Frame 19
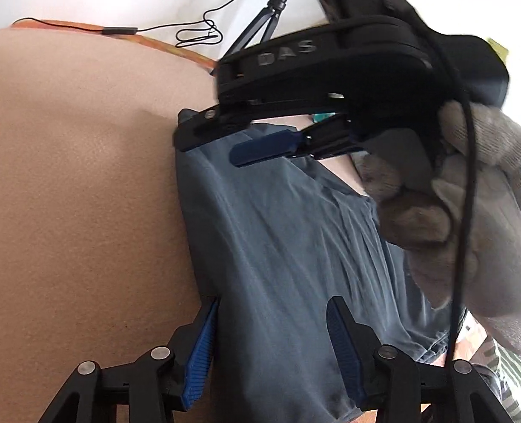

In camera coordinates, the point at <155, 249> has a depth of 0.150 m.
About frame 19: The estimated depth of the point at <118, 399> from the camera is 0.057 m.
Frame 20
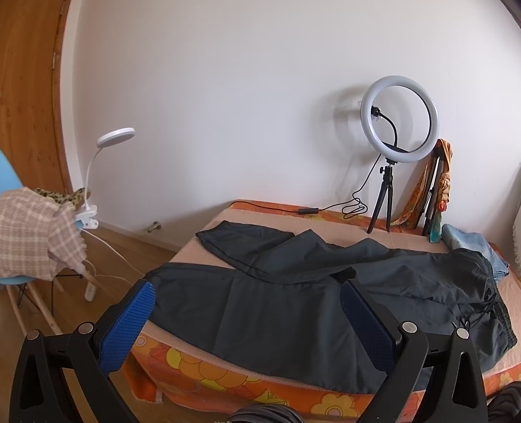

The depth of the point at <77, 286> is 0.684 m.
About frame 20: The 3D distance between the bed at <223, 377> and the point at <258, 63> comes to 0.710 m.
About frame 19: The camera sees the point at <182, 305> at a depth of 0.139 m.
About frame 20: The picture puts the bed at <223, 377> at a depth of 0.230 m.
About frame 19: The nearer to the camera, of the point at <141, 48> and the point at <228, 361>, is the point at <228, 361>.
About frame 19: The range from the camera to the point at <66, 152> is 0.149 m.
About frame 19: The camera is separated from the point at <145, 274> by 0.138 m.
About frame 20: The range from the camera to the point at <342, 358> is 0.231 m.
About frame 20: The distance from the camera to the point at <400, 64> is 0.411 m.
